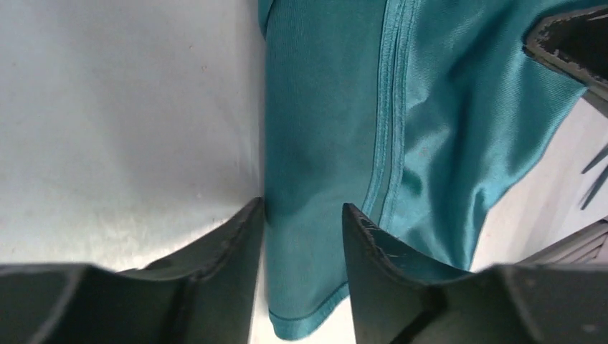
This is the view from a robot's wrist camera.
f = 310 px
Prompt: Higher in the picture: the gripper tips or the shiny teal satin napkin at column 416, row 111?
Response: the shiny teal satin napkin at column 416, row 111

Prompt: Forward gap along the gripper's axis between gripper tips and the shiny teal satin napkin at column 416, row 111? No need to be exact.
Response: 0.06 m

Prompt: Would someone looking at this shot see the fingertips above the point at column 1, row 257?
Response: yes

